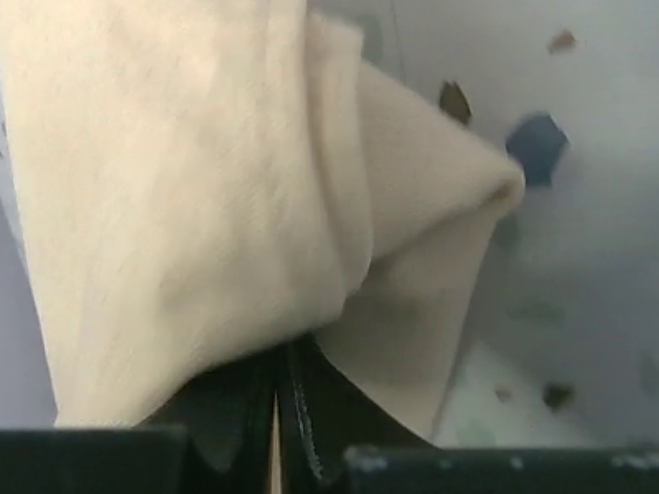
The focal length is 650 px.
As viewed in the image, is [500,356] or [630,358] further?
[500,356]

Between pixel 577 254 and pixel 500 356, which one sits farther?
pixel 500 356

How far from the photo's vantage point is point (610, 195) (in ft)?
0.377

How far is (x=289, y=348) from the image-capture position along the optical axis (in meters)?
0.114

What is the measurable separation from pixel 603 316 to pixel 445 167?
4.1cm

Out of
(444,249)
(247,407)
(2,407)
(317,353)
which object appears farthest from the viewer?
(2,407)

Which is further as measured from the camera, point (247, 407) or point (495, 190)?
point (495, 190)

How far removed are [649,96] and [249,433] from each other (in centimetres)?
8.0

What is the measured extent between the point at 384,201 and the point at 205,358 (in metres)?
0.042

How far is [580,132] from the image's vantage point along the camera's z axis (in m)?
0.115

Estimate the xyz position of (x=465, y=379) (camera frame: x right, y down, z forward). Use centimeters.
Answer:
(3.3, 3.2, 16.1)

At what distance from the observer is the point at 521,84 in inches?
4.77

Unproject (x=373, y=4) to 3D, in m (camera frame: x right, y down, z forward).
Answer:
(0.009, -0.053, 0.143)

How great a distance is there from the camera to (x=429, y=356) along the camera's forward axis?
0.516 feet

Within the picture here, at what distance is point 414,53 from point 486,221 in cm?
3.9

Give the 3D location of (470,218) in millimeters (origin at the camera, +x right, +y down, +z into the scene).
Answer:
(28, -6, 132)

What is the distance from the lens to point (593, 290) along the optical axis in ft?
0.408

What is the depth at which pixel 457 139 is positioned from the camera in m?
0.120

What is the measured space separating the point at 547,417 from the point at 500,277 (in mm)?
32

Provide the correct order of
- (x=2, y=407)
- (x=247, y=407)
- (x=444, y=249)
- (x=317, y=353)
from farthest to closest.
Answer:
(x=2, y=407) > (x=444, y=249) > (x=317, y=353) > (x=247, y=407)

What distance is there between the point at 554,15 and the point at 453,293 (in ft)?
0.199

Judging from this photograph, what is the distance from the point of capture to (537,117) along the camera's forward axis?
0.121 meters

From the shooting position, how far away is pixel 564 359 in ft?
0.443
